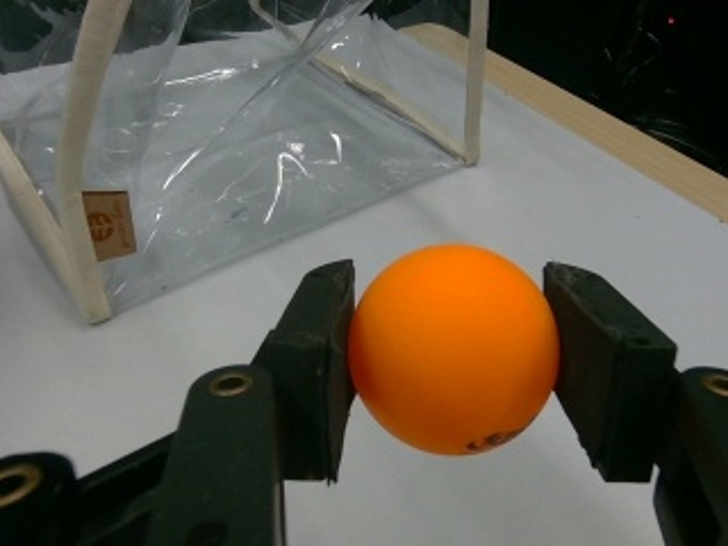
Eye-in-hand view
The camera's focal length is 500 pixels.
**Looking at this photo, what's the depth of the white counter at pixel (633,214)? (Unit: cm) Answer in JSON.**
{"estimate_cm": 30.7}

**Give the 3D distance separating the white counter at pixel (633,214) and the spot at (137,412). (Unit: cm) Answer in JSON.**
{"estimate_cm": 29.9}

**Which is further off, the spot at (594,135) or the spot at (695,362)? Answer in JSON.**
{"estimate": "spot at (594,135)"}

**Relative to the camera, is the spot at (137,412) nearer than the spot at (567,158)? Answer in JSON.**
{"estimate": true}

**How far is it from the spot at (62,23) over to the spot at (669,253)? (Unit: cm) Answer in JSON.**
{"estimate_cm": 43.9}

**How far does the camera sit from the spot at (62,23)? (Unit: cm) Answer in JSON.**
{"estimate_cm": 36.9}

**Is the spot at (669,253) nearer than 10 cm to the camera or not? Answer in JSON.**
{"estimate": false}

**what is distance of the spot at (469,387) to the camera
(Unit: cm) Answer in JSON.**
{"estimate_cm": 7.1}

